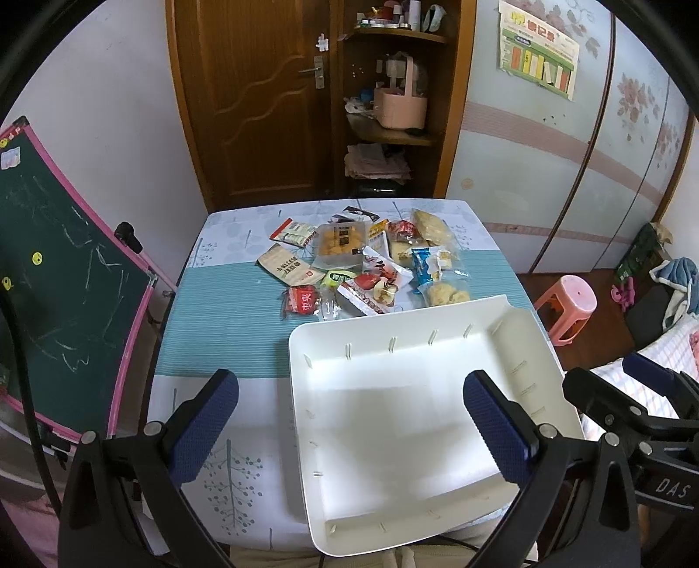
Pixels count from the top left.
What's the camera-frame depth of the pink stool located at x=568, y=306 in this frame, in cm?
About 91.2 cm from the camera.
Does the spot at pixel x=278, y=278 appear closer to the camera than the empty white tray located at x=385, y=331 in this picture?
no
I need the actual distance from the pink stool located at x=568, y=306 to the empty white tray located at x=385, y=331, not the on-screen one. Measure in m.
Estimated: 1.112 m.
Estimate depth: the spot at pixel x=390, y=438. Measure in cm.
The depth is 29.3 cm.
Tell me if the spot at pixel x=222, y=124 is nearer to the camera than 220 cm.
yes
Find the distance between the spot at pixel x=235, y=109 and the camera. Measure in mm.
It's 1119 mm away.
